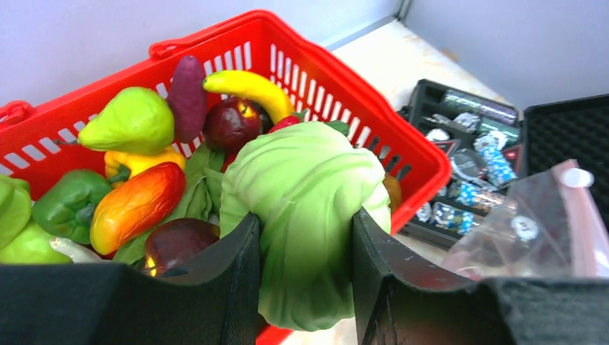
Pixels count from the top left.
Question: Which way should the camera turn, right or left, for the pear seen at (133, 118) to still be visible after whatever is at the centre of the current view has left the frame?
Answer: left

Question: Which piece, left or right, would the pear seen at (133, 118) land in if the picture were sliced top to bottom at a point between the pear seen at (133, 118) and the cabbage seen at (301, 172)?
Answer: left

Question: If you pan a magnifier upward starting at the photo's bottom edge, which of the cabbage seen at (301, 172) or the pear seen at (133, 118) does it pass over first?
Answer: the cabbage

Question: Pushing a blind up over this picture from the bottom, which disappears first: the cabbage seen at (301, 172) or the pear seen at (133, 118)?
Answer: the cabbage

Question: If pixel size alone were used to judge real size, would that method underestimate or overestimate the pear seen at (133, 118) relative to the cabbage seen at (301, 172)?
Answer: underestimate

